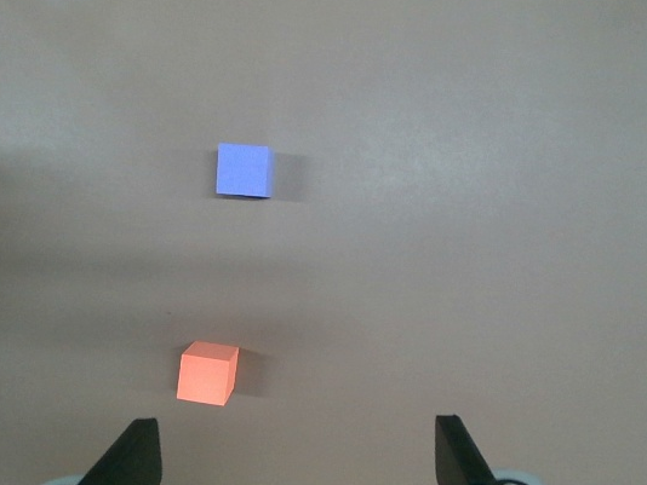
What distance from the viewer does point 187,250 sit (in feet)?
2.09

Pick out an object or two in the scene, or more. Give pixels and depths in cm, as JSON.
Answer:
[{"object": "orange block", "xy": [207, 374], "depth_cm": 59.1}, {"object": "purple block", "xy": [242, 168], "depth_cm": 56.5}]

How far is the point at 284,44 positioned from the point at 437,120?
22.1 cm

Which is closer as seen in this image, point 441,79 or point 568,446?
point 441,79

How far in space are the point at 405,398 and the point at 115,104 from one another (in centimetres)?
55.9

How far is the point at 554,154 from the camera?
611 millimetres

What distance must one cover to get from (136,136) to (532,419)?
0.67 meters

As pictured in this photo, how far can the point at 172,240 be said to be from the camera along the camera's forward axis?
63.7 centimetres

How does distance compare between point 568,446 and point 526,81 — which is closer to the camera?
point 526,81

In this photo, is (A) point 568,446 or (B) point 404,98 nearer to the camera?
(B) point 404,98

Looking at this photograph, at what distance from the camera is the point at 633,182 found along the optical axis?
61.2 centimetres

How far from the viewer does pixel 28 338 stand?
25.84 inches

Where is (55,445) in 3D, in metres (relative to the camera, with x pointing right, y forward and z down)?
(-0.390, 0.672, 0.296)

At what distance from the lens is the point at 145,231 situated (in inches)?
25.05

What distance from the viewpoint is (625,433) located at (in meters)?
0.65

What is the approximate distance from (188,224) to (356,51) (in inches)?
12.45

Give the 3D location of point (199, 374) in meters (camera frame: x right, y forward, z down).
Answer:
(-0.158, 0.591, 0.168)

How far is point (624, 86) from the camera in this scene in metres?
0.60
